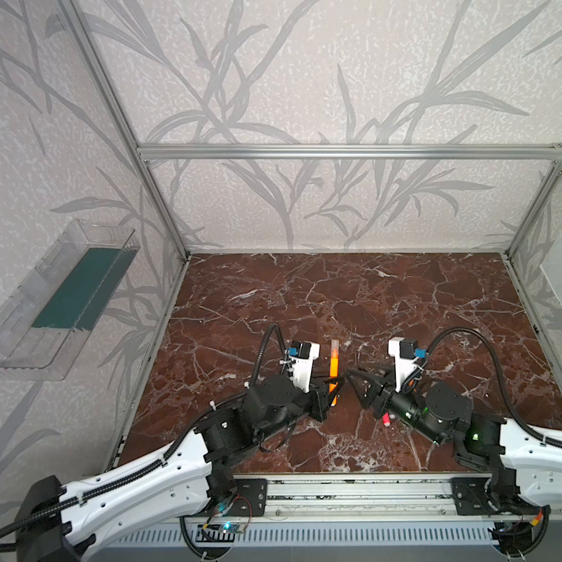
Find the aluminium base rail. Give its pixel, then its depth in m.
(424, 497), 0.766 m
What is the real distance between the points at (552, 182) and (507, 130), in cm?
22.4
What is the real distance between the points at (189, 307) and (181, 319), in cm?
4.5
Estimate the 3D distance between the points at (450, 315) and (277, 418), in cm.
69.2
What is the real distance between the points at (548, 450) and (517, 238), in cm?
88.5
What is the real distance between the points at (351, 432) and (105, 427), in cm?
61.6
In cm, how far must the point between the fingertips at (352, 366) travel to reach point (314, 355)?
8.6
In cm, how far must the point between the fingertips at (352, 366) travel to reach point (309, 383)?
9.8
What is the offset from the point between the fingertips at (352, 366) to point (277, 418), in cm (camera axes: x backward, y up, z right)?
12.3, -5.6, -13.0
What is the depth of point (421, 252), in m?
1.252
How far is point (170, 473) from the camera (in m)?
0.487
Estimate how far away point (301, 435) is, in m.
0.839
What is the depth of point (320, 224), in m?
1.193
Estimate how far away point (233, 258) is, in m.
1.234
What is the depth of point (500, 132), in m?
0.954
